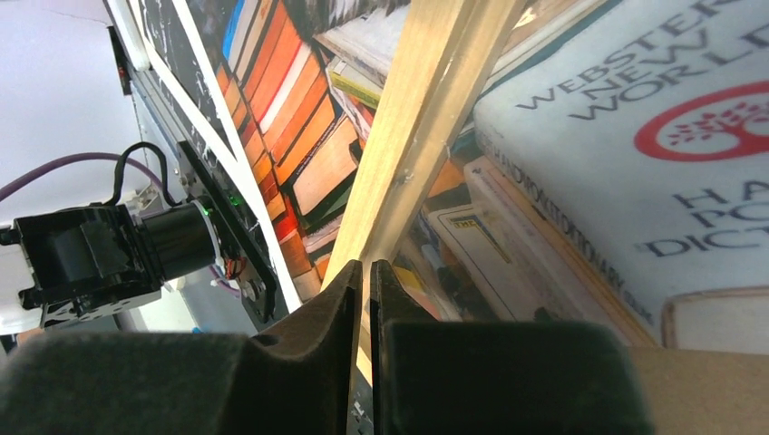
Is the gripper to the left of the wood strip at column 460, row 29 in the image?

yes

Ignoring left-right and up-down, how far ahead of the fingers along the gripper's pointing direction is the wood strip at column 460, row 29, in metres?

About 0.012 metres, forward only.

